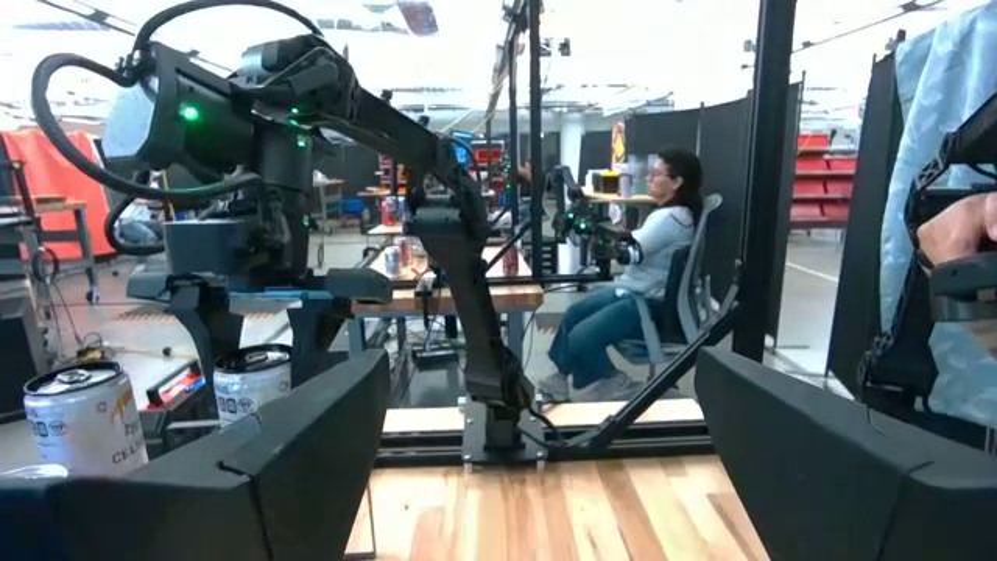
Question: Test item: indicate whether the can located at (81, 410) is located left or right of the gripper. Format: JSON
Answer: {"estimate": "left"}

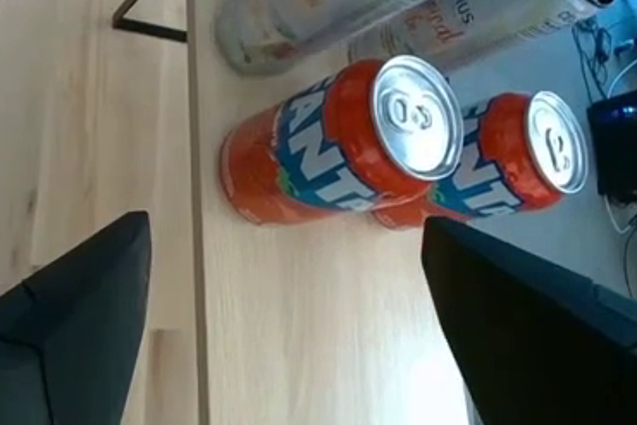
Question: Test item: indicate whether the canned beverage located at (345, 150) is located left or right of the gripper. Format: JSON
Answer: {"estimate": "right"}

